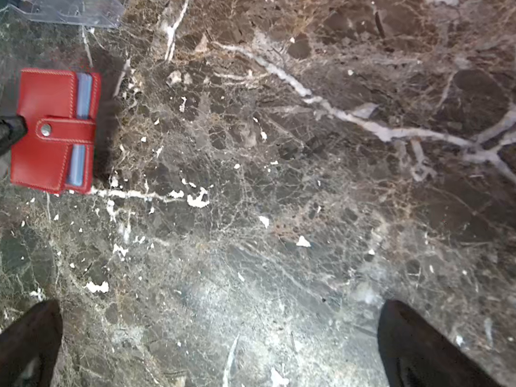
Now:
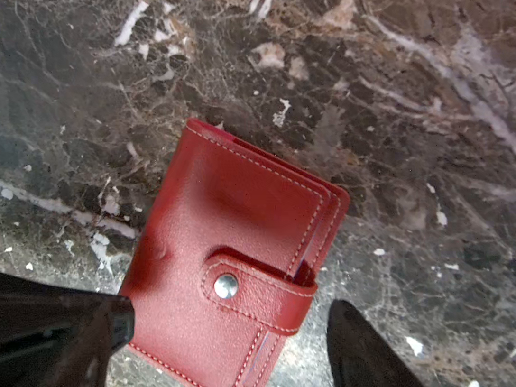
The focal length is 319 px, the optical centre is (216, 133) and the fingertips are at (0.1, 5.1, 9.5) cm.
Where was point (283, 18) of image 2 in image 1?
[178, 57]
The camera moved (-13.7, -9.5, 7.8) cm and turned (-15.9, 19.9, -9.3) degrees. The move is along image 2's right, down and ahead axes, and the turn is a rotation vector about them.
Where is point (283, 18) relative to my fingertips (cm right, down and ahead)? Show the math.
Match in image 1: (178, 57)
Lens distortion: small
With the camera's turn undone = (178, 57) rotated by (15.9, -19.9, 9.3) degrees = (67, -79)
Shift in x = 67 - 283 = -216 px
Pixels from centre = 67 - 216 = -149 px
Depth = (focal length × move right - pixels from centre × move ahead) / shift = (319 × (-13.7) - (-149) × 7.8) / (-216) = (-4370.3 - (-1162.2)) / (-216) = -3208.1 / (-216) = 14.9 cm
Right of the camera ≈ 3.1 cm
Down from the camera ≈ -5.0 cm
Offset = (right, down, depth) - fingertips = (3.1, -5.0, 14.9) - (0.1, 5.1, 9.5) = (3.0, -10.1, 5.4) cm
Between the fingers? no
